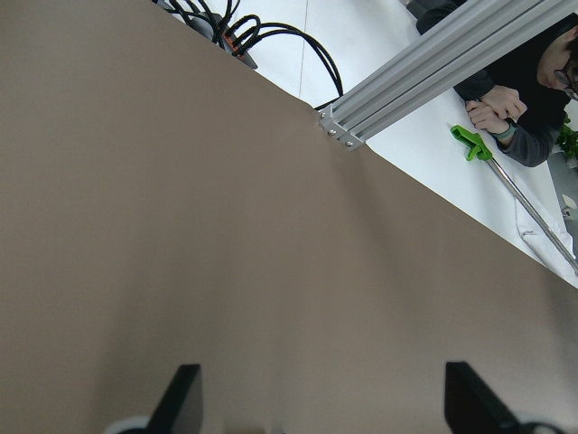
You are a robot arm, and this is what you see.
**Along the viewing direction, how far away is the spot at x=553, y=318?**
84.8 centimetres.

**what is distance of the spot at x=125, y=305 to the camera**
30.7 centimetres.

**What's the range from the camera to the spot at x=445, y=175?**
91.7 centimetres.

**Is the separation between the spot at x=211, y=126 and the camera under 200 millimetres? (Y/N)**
N.

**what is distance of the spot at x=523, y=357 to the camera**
69.4 centimetres.

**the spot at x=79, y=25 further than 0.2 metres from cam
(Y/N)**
Y.

